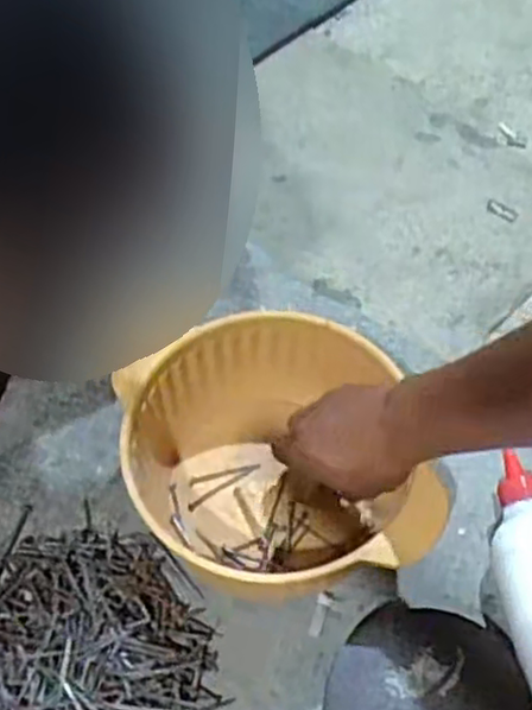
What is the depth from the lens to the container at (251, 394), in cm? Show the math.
Edges: (119, 463), (441, 465)
Actual span across the line of sight ≈ 24.6 cm
Span in pixels = √((441 − 119)² + (465 − 463)²) = 322 px
Focal length ≈ 830 px
Depth = focal length × actual span / span in pixels = 830 × 24.6 / 322 = 63.4 cm
